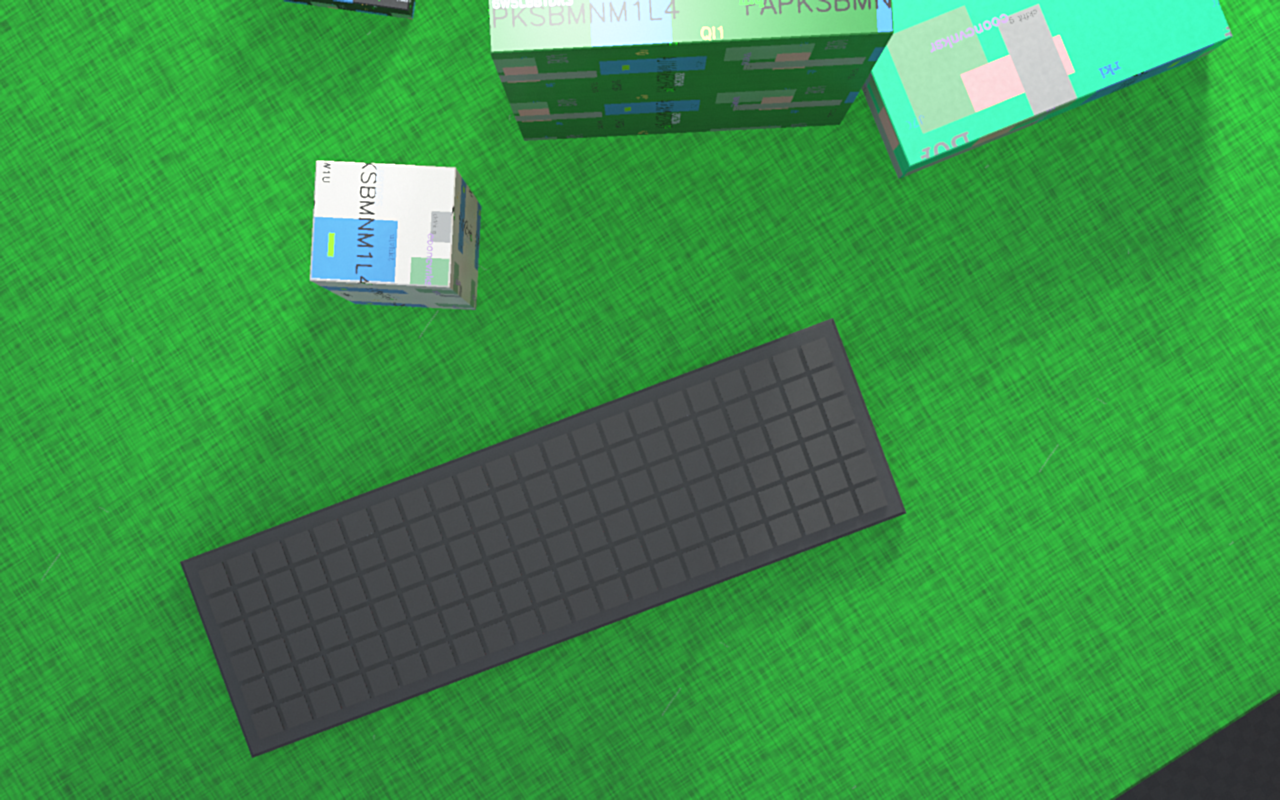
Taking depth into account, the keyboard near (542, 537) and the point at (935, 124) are 1 ft apart.
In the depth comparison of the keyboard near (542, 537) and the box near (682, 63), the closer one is the box.
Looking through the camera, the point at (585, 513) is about 5 ft away.
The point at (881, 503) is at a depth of 5 ft.
